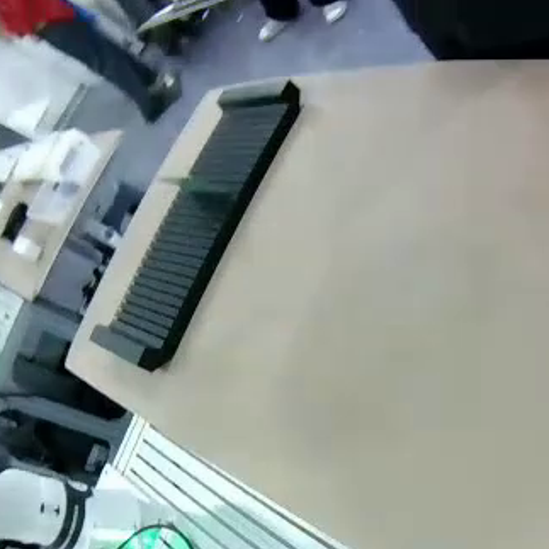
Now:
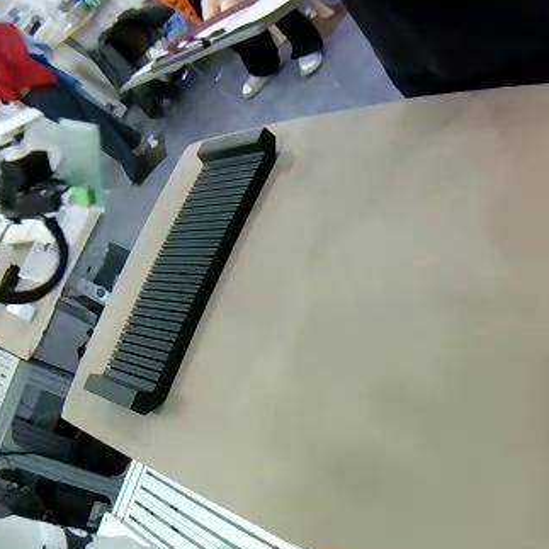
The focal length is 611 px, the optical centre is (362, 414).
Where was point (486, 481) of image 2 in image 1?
[502, 472]
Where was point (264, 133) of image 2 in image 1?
[288, 85]
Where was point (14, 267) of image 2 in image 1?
[22, 205]
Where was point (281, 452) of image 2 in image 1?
[291, 422]
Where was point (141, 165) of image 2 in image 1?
[156, 104]
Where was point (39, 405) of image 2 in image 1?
[42, 344]
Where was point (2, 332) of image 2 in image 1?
[8, 271]
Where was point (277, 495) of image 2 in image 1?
[285, 466]
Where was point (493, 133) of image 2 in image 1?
[530, 107]
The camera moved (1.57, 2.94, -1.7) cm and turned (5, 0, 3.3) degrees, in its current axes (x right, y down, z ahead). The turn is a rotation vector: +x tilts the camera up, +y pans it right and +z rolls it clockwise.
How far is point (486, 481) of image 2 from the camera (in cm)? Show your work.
Match in image 1: (502, 472)
Lens distortion: small
Corrected for the turn = (502, 472) rotated by (-5, 0, -3.3) degrees = (508, 518)
Parallax in y = 518 - 481 = 37 px
Pixels from centre = 518 - 414 = 104 px
Depth = (focal length * move down - pixels from centre * move ahead) / parallax = (611 * 2.94 - 104 * (-1.7)) / 37 = (1796.34 - (-176.8)) / 37 = 1973.14 / 37 = 53.3 cm
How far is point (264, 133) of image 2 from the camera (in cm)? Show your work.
Match in image 1: (288, 85)
Lens distortion: too large to triangulate
Estimated depth: about 88.7 cm
